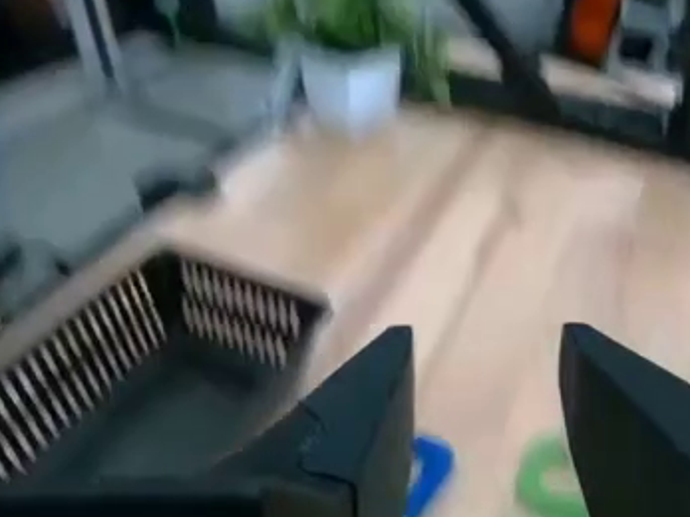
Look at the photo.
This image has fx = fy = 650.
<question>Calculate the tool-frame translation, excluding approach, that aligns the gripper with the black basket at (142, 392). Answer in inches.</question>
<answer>Left by 6.2 inches / down by 5.4 inches</answer>
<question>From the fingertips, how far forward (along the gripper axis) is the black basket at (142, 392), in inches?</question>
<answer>7.5 inches</answer>
